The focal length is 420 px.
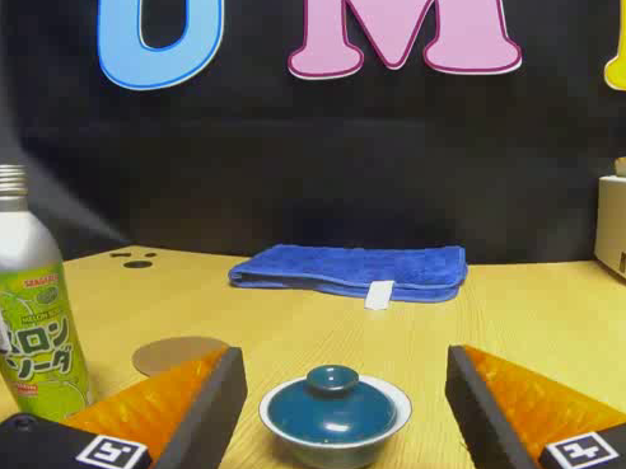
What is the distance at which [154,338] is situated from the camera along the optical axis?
413 millimetres

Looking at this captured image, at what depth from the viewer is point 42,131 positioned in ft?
2.52

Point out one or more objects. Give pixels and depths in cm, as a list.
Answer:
- teacup (335, 420): 18.8 cm
- coaster (174, 355): 37.2 cm

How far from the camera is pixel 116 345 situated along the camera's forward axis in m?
0.38

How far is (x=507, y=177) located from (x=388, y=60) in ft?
0.97

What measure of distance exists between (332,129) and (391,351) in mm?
427

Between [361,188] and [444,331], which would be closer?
[444,331]

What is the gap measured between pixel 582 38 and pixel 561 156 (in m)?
0.23

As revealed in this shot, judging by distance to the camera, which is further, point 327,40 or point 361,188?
point 361,188

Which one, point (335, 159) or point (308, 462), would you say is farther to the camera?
point (335, 159)

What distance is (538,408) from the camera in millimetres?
95

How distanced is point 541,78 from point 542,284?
0.37 m

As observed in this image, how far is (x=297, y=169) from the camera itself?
2.294 feet

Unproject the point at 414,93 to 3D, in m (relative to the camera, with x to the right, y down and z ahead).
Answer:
(0.160, -0.253, 0.597)

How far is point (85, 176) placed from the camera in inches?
31.51

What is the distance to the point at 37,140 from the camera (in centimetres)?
78.2

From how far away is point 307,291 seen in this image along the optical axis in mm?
611

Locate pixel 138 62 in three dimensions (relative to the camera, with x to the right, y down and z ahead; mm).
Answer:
(-340, -352, 656)
